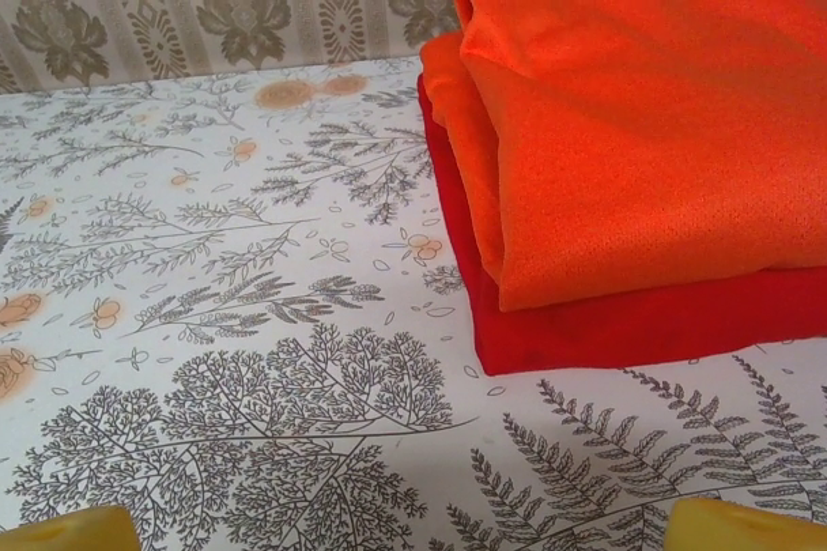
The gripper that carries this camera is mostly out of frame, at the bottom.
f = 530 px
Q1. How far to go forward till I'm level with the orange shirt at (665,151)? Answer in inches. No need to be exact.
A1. 4 in

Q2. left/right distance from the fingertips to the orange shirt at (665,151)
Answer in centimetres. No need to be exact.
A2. right 8 cm

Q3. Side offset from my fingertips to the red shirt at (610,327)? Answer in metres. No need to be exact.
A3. right 0.08 m

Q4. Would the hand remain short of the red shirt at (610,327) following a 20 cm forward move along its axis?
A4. no

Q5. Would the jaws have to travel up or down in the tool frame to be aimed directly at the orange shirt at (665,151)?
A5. up

